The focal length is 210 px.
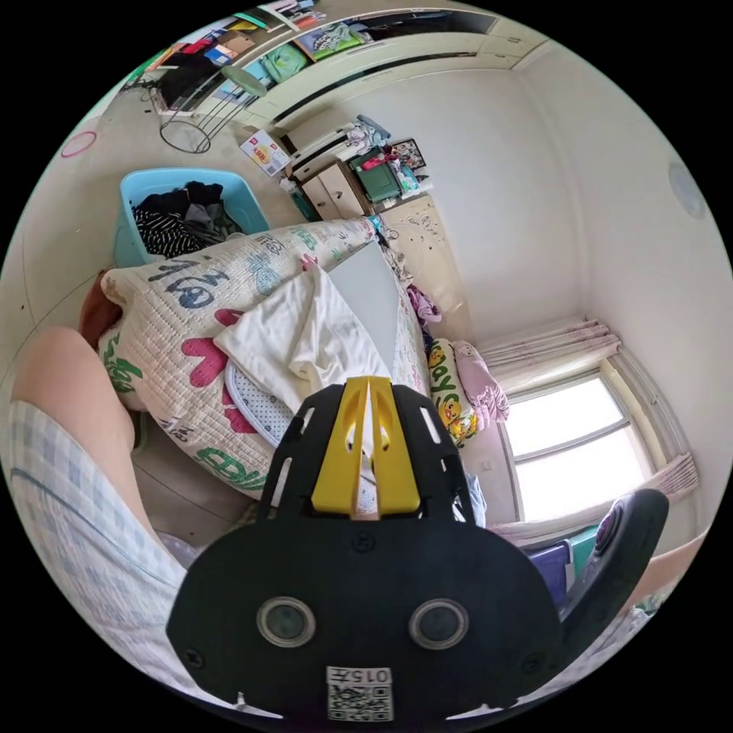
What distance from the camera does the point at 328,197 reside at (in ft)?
4.34

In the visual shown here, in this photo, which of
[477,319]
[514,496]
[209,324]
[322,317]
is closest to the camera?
[209,324]

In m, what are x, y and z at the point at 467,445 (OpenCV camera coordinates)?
(0.910, 0.657, 1.773)

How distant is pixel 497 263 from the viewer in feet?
6.24

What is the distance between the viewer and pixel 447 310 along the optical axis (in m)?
2.35

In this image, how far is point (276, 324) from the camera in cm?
29.6

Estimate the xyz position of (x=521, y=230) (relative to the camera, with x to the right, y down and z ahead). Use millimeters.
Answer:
(1620, -1507, 1610)

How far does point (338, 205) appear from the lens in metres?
1.37

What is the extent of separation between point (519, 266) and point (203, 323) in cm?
275.2

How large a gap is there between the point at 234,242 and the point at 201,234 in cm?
36.3

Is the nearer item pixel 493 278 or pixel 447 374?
pixel 447 374

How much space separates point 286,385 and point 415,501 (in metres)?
0.25

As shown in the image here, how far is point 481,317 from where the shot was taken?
2364 mm

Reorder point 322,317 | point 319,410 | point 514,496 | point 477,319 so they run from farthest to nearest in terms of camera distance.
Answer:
point 477,319, point 514,496, point 322,317, point 319,410

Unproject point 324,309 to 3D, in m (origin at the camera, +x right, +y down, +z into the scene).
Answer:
(-0.091, -0.134, 0.433)

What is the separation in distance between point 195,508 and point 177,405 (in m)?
0.49

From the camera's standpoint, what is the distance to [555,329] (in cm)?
198.8

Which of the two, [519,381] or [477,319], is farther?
[477,319]

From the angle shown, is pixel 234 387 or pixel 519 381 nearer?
pixel 234 387

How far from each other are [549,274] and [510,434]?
1906 mm

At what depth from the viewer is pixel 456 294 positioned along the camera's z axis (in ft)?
7.28

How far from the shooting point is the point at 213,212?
48.3 cm

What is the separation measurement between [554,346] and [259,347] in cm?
276.0
